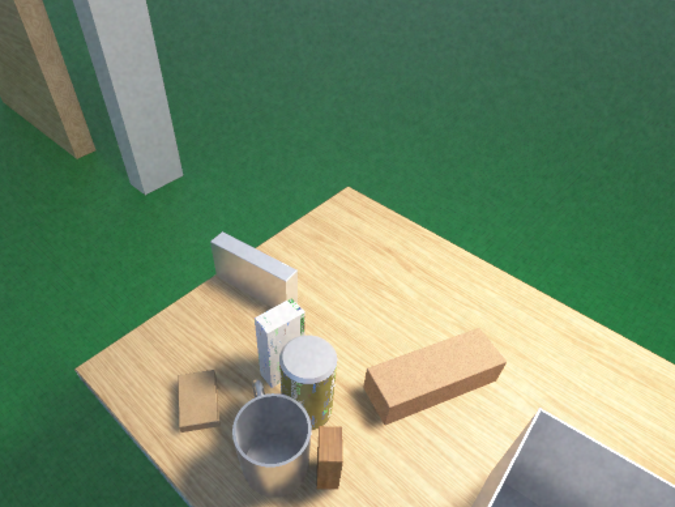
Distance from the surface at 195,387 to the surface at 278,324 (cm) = 15.9
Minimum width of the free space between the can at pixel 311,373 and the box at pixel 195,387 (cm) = 8.2
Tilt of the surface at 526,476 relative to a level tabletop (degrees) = 90
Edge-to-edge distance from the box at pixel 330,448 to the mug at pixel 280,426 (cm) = 0.9
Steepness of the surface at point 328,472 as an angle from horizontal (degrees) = 90
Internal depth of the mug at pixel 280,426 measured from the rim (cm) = 9.0
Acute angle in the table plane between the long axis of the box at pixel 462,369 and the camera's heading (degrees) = 62
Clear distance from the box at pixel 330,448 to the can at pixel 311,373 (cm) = 3.2
